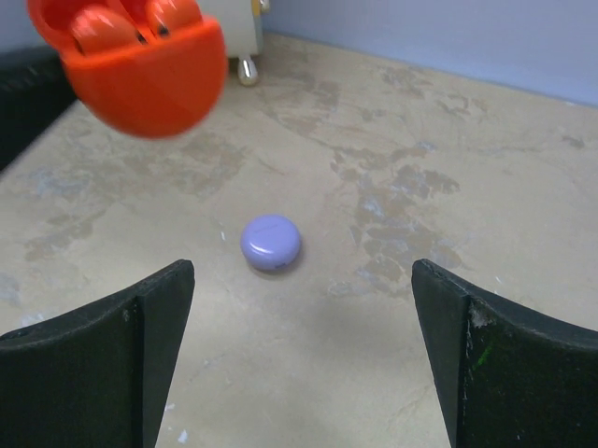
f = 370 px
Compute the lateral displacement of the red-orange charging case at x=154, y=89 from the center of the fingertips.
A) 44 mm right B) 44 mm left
B) 44 mm left

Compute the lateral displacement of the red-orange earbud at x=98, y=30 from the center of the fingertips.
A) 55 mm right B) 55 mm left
B) 55 mm left

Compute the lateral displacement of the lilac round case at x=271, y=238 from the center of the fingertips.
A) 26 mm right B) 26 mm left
B) 26 mm left

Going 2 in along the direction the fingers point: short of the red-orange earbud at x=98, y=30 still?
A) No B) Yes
A) No

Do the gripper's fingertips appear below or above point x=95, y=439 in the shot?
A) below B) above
B) above

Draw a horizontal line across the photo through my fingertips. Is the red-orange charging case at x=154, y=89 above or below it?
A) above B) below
A) above

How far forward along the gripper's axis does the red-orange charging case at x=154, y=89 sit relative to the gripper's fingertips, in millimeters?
19 mm.

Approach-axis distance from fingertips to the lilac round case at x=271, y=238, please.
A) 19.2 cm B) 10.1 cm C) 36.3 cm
B) 10.1 cm

